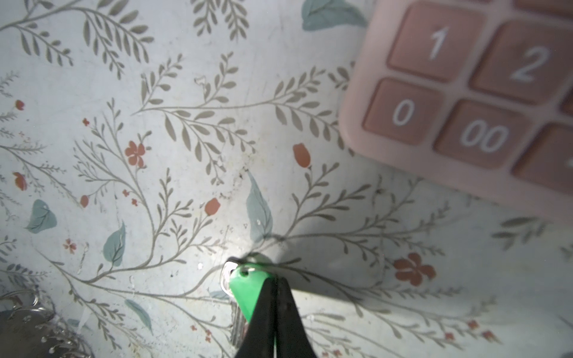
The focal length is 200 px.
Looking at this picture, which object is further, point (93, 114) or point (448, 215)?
point (93, 114)

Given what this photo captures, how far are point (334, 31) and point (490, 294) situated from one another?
0.364 ft

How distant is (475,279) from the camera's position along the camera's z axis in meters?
0.078

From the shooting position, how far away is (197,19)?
8.1 centimetres

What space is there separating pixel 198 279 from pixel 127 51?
11.2 centimetres

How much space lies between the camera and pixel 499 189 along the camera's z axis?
0.198 feet

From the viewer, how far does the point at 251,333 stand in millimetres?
64

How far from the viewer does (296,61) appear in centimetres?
7.6

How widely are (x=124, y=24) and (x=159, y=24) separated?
0.72 inches

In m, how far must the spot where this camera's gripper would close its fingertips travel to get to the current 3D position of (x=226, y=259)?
0.028

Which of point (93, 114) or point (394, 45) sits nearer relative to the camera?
point (394, 45)

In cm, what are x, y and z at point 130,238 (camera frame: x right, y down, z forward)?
(-8.5, 3.5, 11.7)

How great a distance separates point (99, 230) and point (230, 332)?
0.097 metres

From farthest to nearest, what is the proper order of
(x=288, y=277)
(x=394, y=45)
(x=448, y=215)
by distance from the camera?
(x=288, y=277)
(x=448, y=215)
(x=394, y=45)

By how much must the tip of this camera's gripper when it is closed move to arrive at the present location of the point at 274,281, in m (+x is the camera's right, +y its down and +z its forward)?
(0.000, -0.005, -0.004)

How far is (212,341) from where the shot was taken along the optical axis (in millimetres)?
120

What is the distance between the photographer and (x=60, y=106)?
0.354ft

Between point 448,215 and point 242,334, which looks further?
point 242,334

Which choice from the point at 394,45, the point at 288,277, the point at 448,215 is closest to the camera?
the point at 394,45

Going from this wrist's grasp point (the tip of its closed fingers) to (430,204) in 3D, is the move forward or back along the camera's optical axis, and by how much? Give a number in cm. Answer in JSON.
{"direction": "back", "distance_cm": 1.8}

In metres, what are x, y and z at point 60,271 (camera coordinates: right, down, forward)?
(-0.151, 0.064, 0.140)

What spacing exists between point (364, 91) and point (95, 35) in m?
0.122

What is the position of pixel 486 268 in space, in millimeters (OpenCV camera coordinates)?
(80, 34, 76)

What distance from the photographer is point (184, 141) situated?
0.095 metres

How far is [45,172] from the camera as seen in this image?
122 millimetres

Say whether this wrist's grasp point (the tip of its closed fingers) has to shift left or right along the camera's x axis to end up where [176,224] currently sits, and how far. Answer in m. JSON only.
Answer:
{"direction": "left", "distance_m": 0.052}

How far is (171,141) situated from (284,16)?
7.1 centimetres
